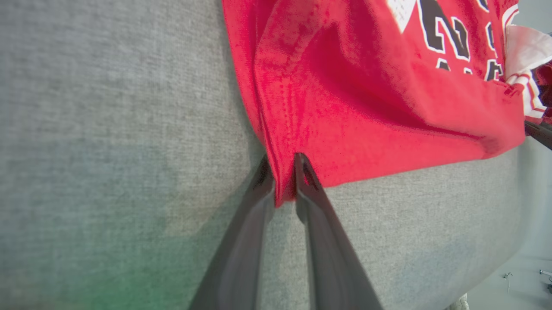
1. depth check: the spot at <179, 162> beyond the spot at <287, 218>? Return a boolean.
False
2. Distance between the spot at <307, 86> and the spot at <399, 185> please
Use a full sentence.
The 3D distance between the spot at <307, 86> and the spot at <399, 185> comes to 88 millimetres.
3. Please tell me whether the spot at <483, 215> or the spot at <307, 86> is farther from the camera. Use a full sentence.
Between the spot at <307, 86> and the spot at <483, 215>, the one that lies farther from the camera is the spot at <483, 215>.
